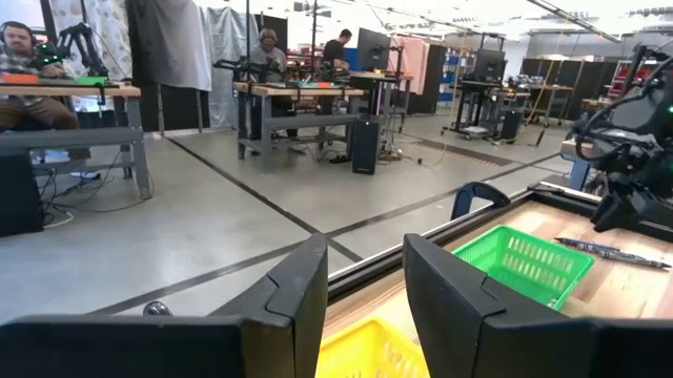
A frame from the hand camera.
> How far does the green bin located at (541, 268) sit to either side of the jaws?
0.245 m to the right.
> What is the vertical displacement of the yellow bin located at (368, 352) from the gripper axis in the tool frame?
0.151 m down.
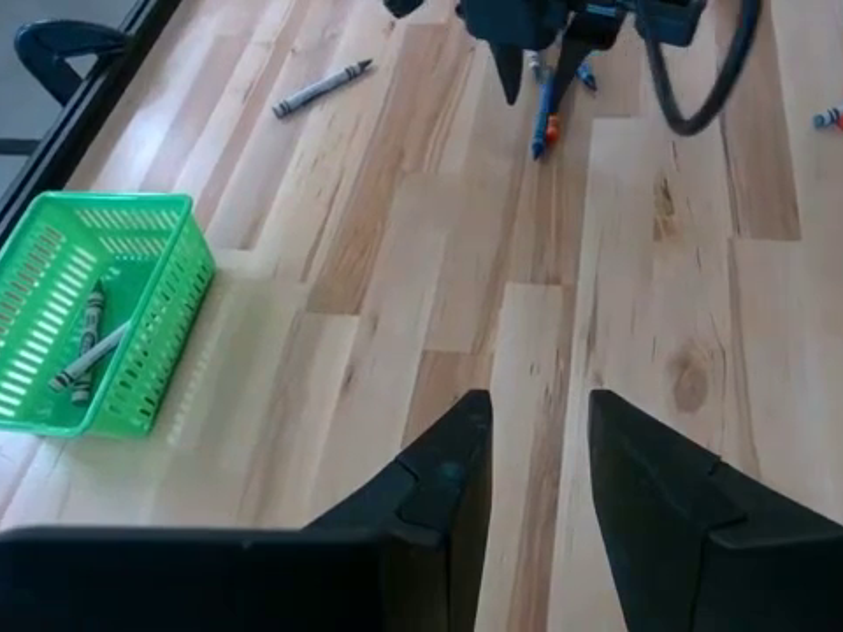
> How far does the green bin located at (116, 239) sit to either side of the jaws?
0.265 m to the left.
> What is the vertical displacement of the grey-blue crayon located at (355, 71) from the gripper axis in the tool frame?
0.090 m up.
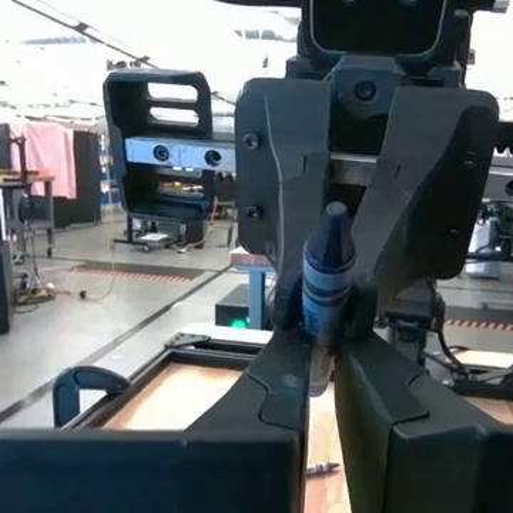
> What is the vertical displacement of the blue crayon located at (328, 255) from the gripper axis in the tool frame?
0.029 m up.
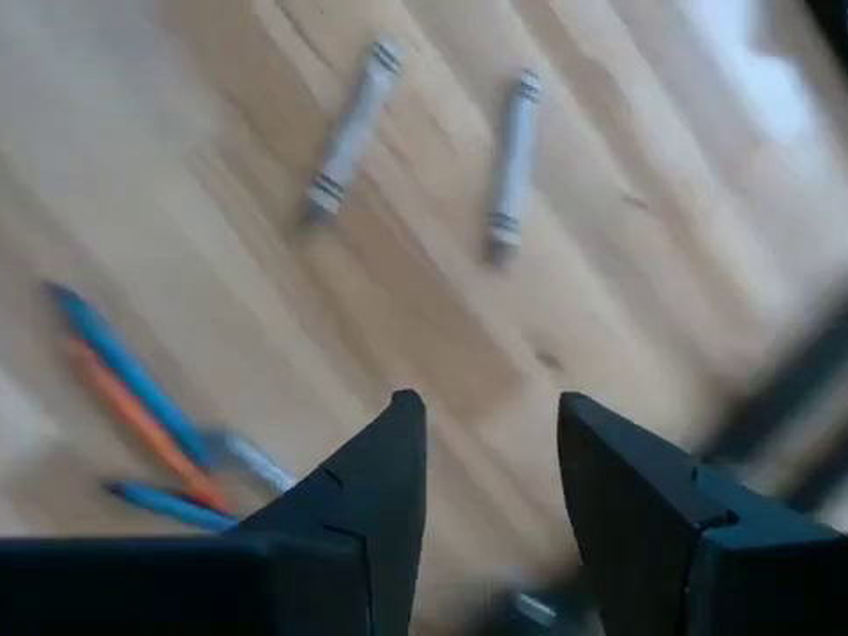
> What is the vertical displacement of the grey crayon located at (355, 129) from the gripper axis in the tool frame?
0.044 m up.
